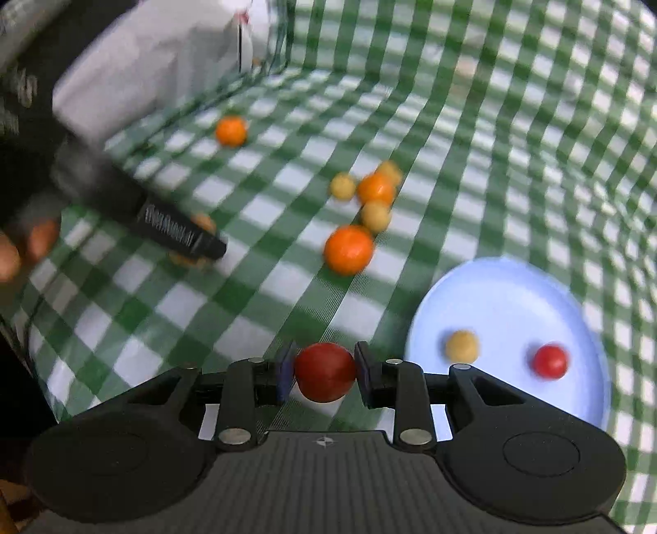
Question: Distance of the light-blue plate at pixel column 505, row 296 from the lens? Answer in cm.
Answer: 24.1 cm

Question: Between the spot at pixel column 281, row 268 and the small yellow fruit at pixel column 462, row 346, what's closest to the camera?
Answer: The small yellow fruit at pixel column 462, row 346

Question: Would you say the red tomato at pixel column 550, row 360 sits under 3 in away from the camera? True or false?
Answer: False

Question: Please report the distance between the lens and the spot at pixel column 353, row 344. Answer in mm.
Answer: 216 mm

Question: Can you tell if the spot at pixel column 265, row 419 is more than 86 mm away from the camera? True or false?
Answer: True

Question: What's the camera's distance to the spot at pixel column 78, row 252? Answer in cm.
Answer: 23.8 cm

